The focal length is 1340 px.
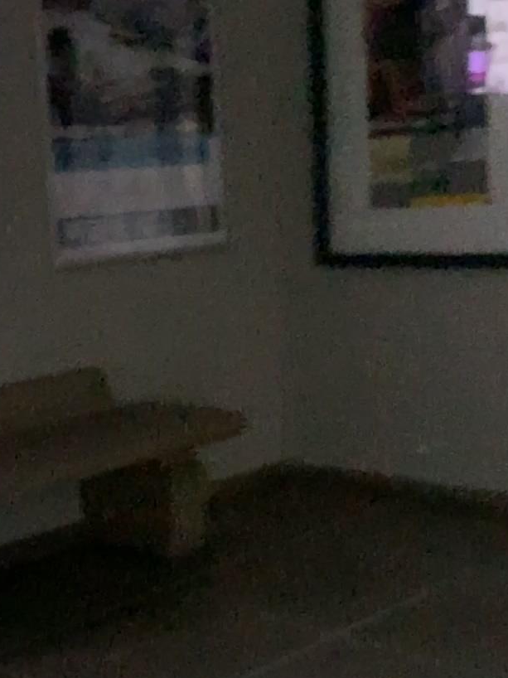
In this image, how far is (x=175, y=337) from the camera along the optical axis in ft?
16.3

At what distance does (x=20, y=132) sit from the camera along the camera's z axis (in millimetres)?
4429

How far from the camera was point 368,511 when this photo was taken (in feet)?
15.7

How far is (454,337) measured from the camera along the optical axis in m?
4.86

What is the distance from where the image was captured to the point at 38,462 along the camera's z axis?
395 cm

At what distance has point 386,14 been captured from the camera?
486 centimetres
